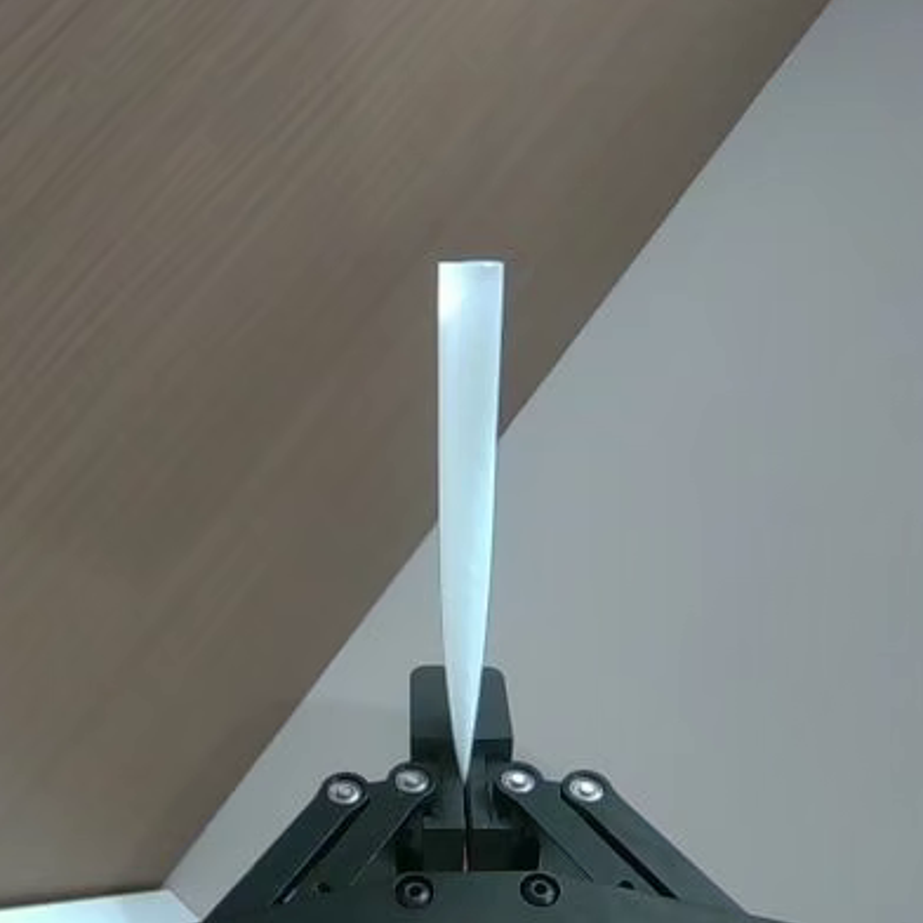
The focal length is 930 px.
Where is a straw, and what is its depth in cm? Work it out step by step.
Location: (472, 493)
Opposite edges: (472, 262), (472, 740)
Span in pixels = 740 - 262 = 478 px
Actual span ≈ 8.0 cm
Depth = focal length * actual span / span in pixels = 930 * 8.0 / 478 = 15.6 cm
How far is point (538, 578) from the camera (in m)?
0.662
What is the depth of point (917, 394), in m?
0.592
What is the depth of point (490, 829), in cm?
14.9
